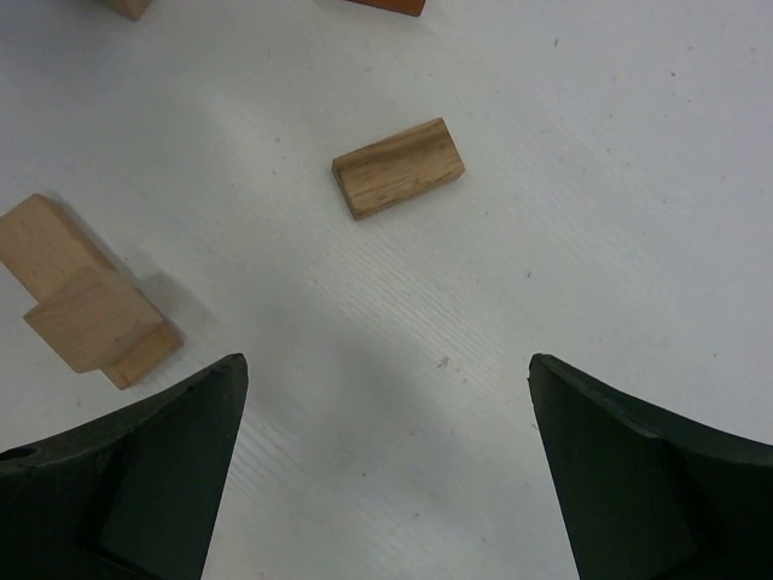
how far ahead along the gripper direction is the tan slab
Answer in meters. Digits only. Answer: 0.113
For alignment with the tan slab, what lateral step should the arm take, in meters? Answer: 0.003 right
